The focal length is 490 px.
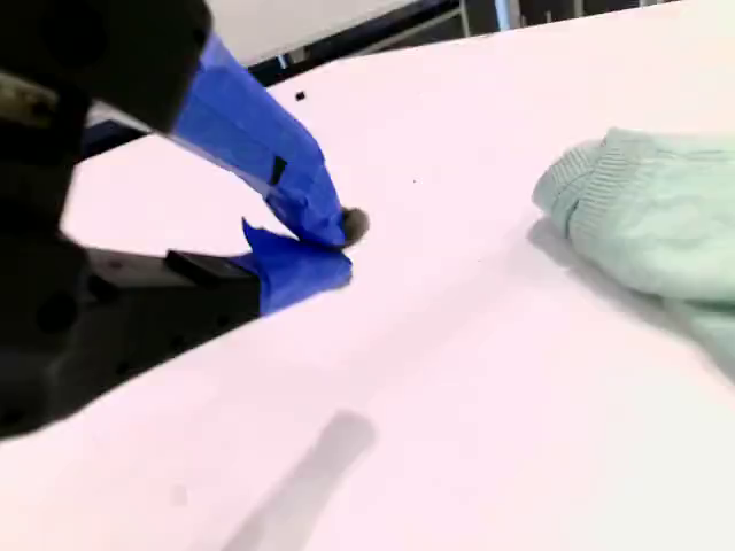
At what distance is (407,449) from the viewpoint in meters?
0.148

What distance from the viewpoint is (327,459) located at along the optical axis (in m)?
0.153

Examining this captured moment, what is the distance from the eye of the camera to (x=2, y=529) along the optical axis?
0.528ft

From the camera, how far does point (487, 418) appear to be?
0.496 feet

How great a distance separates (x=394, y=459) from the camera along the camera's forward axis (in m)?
0.145

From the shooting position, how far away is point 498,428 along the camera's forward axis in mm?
145
